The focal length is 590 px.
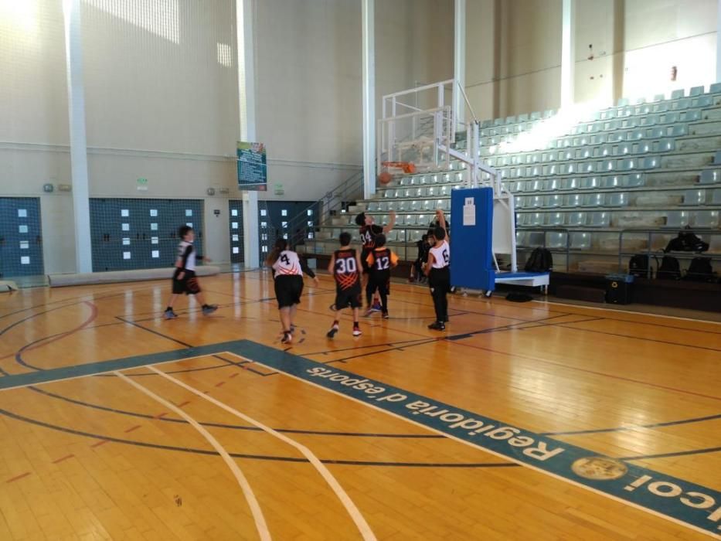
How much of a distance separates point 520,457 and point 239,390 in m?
2.81

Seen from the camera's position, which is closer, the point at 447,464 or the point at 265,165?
the point at 447,464

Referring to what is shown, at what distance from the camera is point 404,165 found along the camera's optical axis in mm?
13039

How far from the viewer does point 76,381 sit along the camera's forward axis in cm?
610

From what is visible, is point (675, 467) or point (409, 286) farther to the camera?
point (409, 286)

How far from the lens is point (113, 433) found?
15.1 feet

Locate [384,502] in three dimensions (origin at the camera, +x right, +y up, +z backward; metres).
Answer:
(0.14, -1.37, -3.47)

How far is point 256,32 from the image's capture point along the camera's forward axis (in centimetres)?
1922

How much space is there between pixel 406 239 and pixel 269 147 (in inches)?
291

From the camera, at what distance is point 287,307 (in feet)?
25.6

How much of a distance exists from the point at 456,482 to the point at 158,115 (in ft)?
54.1

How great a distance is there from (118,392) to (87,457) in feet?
5.13

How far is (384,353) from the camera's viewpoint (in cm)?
718

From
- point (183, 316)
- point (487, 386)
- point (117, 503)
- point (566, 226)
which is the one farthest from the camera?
point (566, 226)

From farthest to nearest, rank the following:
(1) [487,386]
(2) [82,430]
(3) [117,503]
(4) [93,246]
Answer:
(4) [93,246]
(1) [487,386]
(2) [82,430]
(3) [117,503]

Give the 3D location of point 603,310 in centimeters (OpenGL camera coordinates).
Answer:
(424, -70, -1031)

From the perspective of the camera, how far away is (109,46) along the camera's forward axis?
1652 cm

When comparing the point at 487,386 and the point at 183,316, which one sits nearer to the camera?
the point at 487,386

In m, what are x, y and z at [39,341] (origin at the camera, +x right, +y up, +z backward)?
(-4.44, -0.98, -8.16)

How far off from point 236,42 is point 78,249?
8339mm

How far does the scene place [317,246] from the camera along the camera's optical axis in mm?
18422

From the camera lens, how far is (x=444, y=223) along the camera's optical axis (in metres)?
10.9

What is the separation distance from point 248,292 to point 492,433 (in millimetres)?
9155
